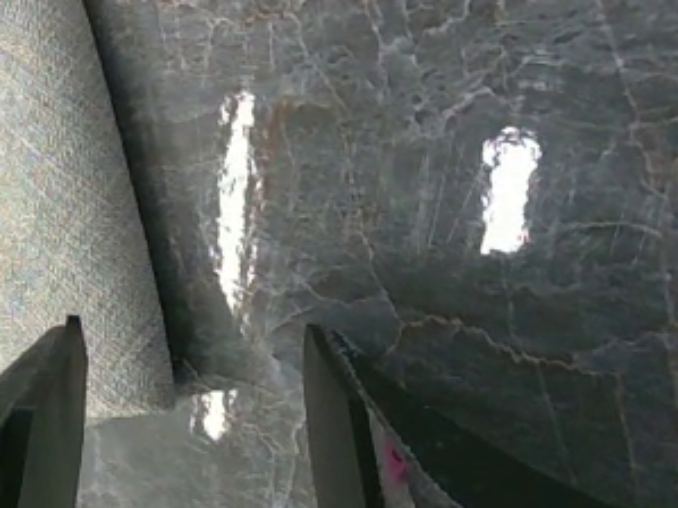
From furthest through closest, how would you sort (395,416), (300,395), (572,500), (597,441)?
(300,395) > (597,441) > (395,416) > (572,500)

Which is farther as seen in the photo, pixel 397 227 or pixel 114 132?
pixel 114 132

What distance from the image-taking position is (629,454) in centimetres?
12.8

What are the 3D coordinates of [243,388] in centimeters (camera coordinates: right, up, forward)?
(-1.8, -2.5, 16.6)

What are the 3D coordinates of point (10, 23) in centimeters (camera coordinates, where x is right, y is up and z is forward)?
(-6.7, 4.7, 17.1)

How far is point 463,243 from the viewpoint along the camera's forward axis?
137mm

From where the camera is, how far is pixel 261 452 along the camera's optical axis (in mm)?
167

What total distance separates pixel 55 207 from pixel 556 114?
0.098m

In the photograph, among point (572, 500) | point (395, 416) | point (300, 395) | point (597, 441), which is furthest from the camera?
point (300, 395)

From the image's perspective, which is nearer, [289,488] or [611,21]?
[611,21]

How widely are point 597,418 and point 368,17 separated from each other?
0.068m

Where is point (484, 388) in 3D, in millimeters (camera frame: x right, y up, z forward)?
(21, -20, 139)

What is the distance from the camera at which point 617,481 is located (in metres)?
0.130

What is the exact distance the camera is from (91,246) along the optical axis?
0.169 meters

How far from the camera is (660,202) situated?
0.396ft

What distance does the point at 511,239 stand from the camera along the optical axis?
0.133 metres

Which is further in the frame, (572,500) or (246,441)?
(246,441)

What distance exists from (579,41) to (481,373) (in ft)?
0.164

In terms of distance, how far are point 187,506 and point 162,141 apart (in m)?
0.075

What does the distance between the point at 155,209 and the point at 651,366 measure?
94mm

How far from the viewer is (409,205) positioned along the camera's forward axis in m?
0.141

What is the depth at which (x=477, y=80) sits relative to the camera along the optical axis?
0.433 feet

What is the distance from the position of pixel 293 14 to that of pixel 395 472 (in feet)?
0.280
